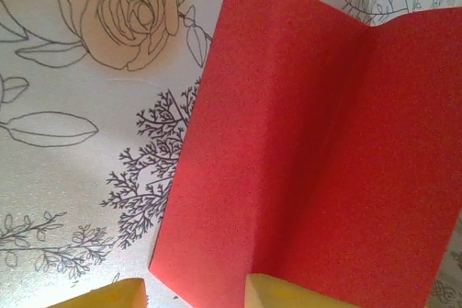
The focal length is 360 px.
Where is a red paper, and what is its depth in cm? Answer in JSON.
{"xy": [371, 189], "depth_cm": 11.5}
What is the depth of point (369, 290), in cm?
10.8
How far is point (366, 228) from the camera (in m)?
0.113
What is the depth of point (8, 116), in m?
0.069
